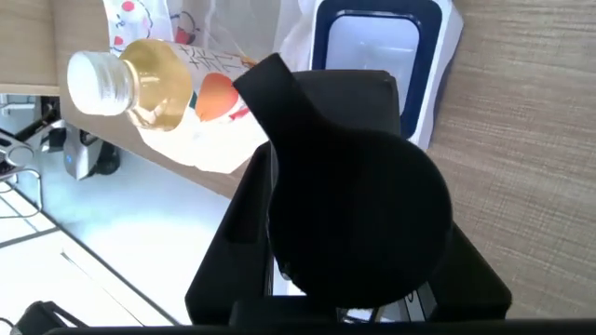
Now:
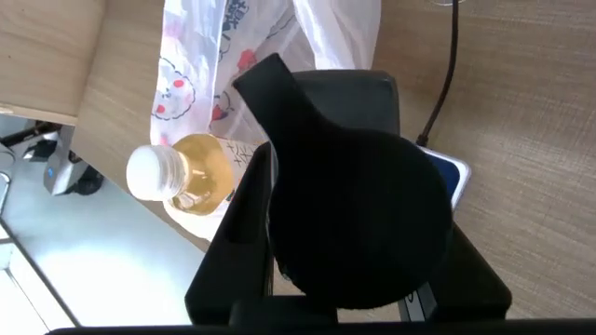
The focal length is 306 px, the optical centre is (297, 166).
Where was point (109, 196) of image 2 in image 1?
[131, 170]
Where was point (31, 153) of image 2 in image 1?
[46, 144]
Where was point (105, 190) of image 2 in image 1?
[125, 165]
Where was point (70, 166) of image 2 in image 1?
[85, 149]
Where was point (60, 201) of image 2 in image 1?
[88, 184]
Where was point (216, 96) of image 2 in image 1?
[174, 15]
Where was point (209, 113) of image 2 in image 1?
[170, 33]
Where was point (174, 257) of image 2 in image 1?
[203, 215]
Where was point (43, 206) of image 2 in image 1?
[74, 192]
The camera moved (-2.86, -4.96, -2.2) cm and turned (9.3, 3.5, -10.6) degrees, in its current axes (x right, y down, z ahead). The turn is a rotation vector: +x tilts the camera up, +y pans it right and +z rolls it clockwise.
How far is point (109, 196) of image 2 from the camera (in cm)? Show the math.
In image 1: (131, 170)
Lens distortion: small
With the camera's turn undone = (131, 170) rotated by (-9.3, -3.5, 10.6) degrees = (102, 187)
Parallax in y = 187 − 196 = -9 px, too small to triangulate
Depth ≈ 171.8 cm
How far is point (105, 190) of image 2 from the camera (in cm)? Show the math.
In image 1: (125, 165)
Lens distortion: small
With the camera's turn undone = (125, 165) rotated by (-9.3, -3.5, 10.6) degrees = (97, 181)
Parallax in y = 181 − 190 = -9 px, too small to triangulate
Depth ≈ 174.1 cm
